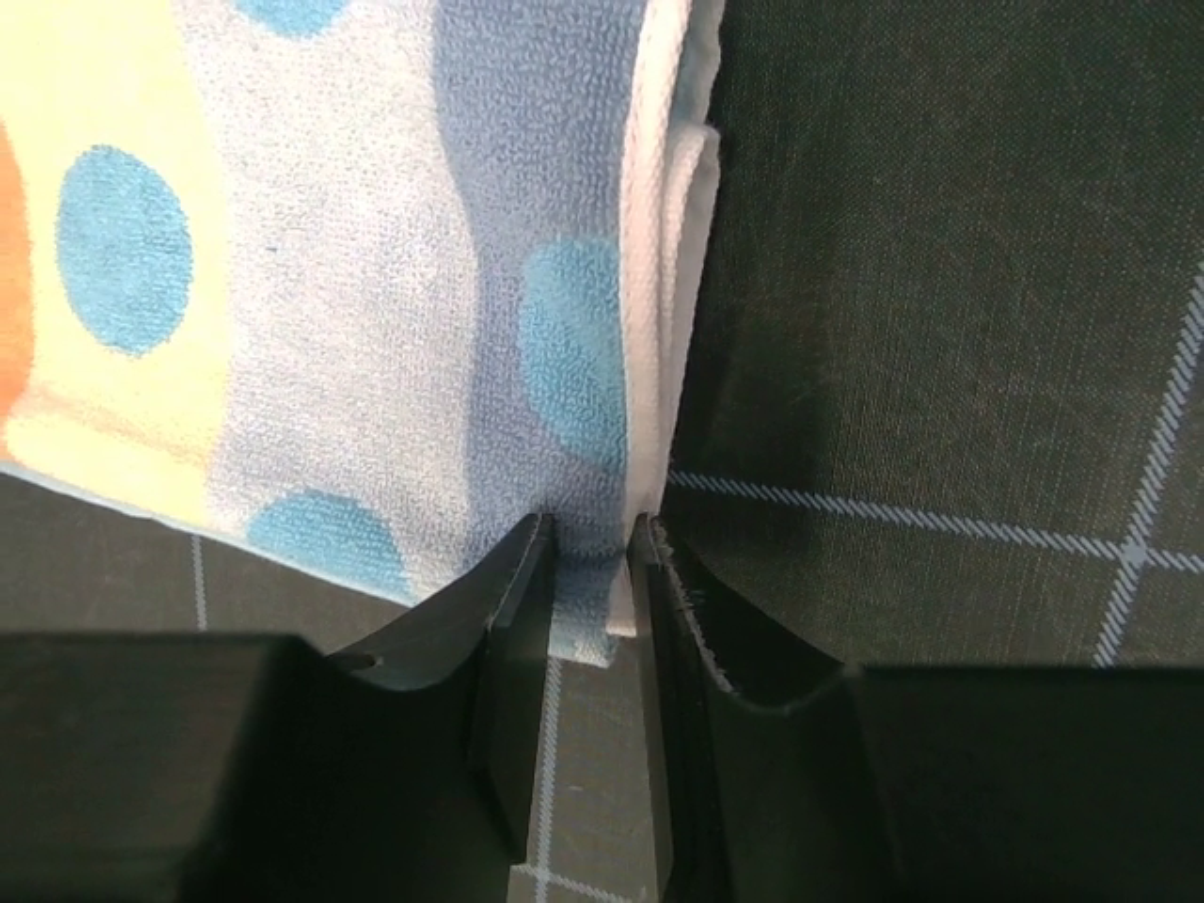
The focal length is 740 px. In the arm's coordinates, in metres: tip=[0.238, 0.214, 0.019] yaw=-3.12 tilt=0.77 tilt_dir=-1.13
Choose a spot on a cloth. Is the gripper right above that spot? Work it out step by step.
Cloth: at (352, 262)
Where the gripper would land: (591, 539)
Offset right in the image ~ -0.049 m
Offset up in the image ~ 0.055 m
Image right, in the arm's axes = (cos(yaw), sin(yaw)) = (cos(-3.12), sin(-3.12)) = (-1.000, -0.022)
Image up, in the arm's axes = (-sin(yaw), cos(yaw)) = (0.022, -1.000)
Move = offset right * image right + offset up * image up = -0.049 * (-1.000, -0.022) + 0.055 * (0.022, -1.000) = (0.050, -0.054) m
Goal = tip + move = (0.238, 0.214) + (0.050, -0.054) = (0.288, 0.160) m
Distance to move = sqrt(0.050**2 + (-0.054)**2) = 0.074 m
Lined up (within 0.02 m)? 0.074 >= 0.02, so no
